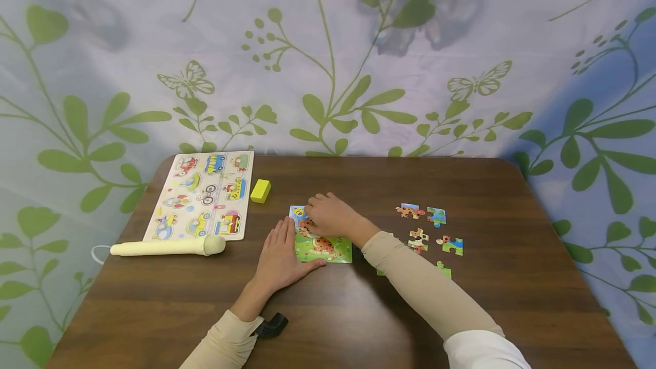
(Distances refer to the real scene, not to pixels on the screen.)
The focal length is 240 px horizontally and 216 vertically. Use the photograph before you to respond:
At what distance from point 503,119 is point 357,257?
1.652 ft

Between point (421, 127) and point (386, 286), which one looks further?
point (421, 127)

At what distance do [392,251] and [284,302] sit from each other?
0.235 m

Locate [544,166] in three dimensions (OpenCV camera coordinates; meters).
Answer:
(0.567, -0.053, 0.617)

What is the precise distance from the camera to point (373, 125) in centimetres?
61.0

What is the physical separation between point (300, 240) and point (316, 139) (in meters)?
0.291

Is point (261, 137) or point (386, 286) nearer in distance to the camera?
point (386, 286)

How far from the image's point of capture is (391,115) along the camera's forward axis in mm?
580

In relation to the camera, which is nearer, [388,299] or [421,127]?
[388,299]

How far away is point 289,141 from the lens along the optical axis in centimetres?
66.6

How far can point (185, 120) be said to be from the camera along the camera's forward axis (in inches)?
24.69

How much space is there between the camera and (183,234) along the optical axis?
21.80 inches

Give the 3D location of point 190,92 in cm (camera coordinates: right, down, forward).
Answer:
(-29.6, -22.9, 53.5)

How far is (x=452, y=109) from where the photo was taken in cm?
55.7

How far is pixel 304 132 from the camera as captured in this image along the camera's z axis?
63.0cm

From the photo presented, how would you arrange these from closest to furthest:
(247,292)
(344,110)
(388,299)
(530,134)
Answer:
(247,292), (388,299), (344,110), (530,134)

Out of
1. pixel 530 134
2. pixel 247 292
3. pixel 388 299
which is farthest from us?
pixel 530 134

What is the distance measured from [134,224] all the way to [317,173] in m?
0.468

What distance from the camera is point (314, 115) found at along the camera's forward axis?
57.2 cm

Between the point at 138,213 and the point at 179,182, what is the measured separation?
0.401 feet

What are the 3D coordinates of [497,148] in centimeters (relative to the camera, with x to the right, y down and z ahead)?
(48.3, -11.5, 66.7)

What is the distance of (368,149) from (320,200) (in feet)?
0.844

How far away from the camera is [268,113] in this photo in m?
0.592
